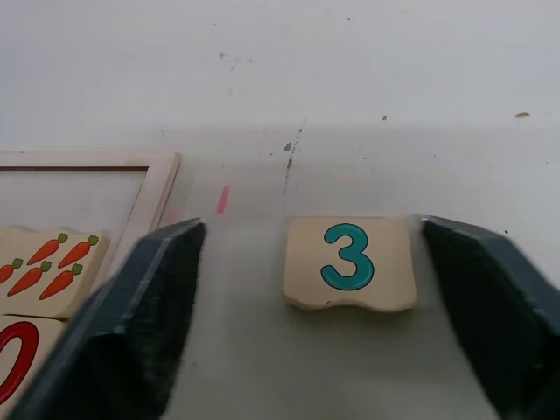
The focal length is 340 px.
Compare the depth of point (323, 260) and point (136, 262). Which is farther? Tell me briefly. The more distant is point (323, 260).
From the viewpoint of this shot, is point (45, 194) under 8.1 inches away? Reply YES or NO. YES
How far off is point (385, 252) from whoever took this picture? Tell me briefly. It's roughly 3.9 inches from the lens.
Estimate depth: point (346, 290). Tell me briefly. I'd say 3.7 inches.
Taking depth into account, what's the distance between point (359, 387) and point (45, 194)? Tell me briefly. About 4.9 inches apart.
